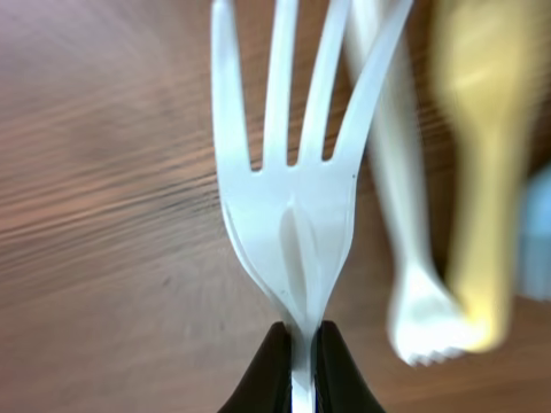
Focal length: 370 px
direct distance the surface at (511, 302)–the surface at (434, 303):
4.3 centimeters
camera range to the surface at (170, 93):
11.1 centimeters
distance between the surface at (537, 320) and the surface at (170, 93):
17.8 centimeters
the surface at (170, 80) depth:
10.9 centimeters
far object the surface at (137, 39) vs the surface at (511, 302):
The surface at (511, 302)
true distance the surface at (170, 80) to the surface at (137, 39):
1.3 centimeters
